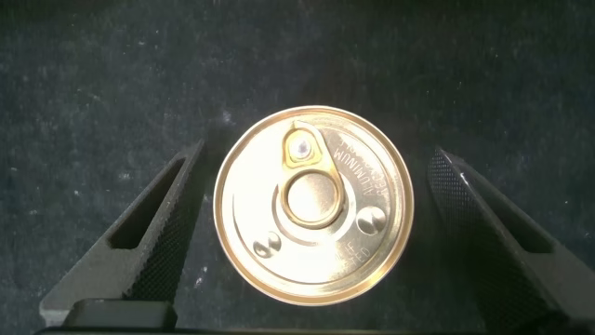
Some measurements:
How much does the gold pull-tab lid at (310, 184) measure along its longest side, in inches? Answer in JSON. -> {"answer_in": 1.3}
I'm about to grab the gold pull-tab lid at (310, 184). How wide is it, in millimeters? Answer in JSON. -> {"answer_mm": 19}
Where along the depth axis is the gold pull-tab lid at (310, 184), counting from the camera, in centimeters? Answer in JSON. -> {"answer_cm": 9.9}
